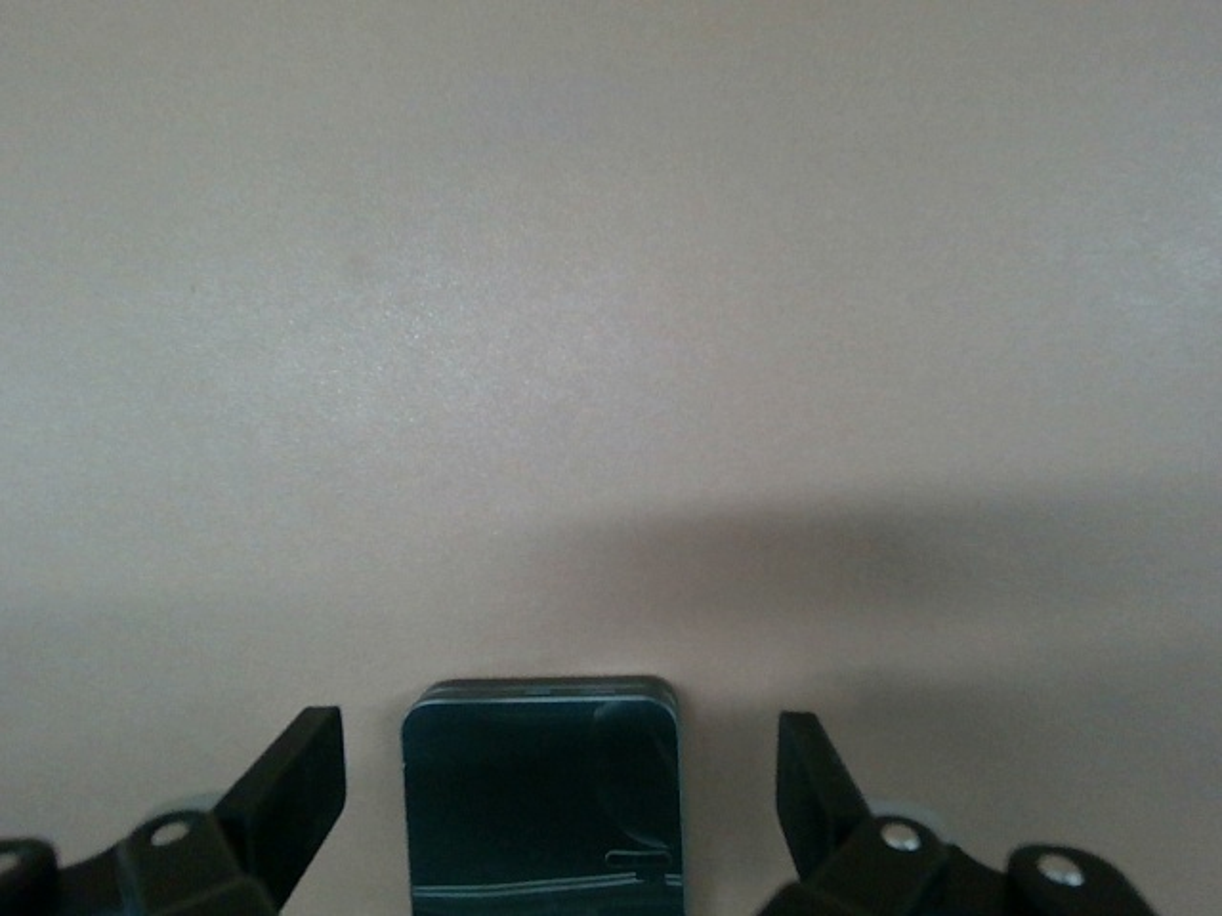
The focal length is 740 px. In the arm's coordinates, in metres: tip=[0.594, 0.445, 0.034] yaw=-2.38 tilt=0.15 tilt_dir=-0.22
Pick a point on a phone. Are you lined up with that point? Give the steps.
Phone: pixel (541, 783)
Going straight down, the gripper lands at: (580, 697)
Error right in the image ~ -0.011 m
Error up in the image ~ -0.023 m
Image right, in the arm's axes = (cos(yaw), sin(yaw)) = (cos(-2.38), sin(-2.38)) = (-0.724, -0.690)
Image up, in the arm's axes = (-sin(yaw), cos(yaw)) = (0.690, -0.724)
Move = error right * image right + error up * image up = -0.011 * (-0.724, -0.690) + (-0.023) * (0.690, -0.724) = (-0.008, 0.024) m
New position = tip + move = (0.594, 0.445) + (-0.008, 0.024) = (0.586, 0.469) m
Distance to move = sqrt((-0.008)**2 + 0.024**2) = 0.025 m
Lined up (within 0.02 m)? 0.025 >= 0.02, so no
